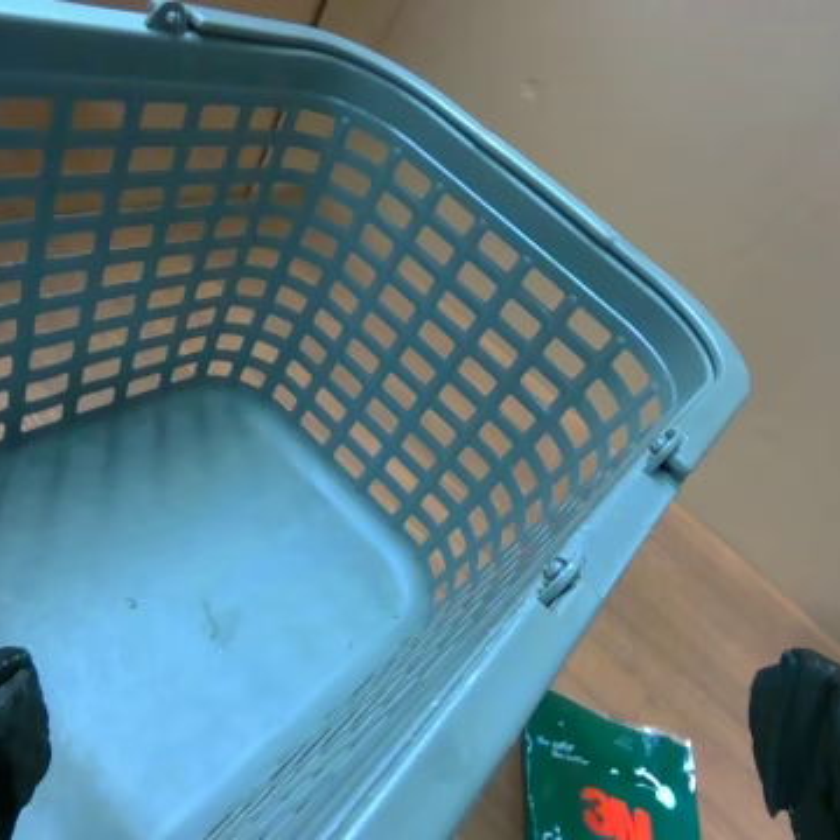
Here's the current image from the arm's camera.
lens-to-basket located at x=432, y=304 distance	447mm
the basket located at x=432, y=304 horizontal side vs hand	Right
